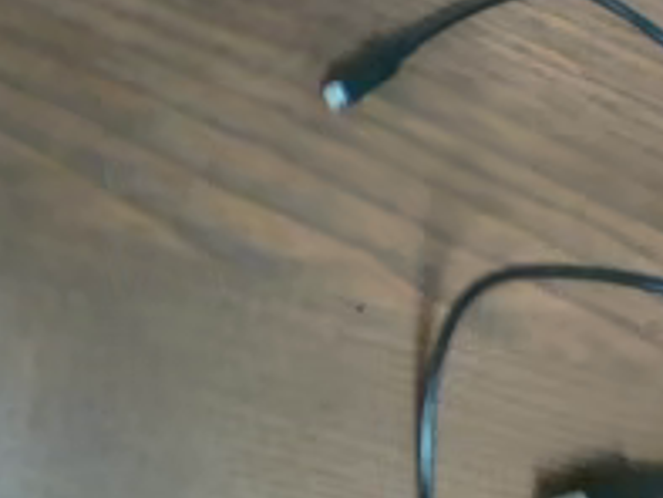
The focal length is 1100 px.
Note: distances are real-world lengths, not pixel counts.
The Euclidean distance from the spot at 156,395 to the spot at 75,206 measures 0.06m.
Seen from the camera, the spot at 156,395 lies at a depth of 0.31m.
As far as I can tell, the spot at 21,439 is 0.30m from the camera.
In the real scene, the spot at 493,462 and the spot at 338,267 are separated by 0.08m, point to point.
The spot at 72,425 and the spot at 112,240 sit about 0.05m from each other.
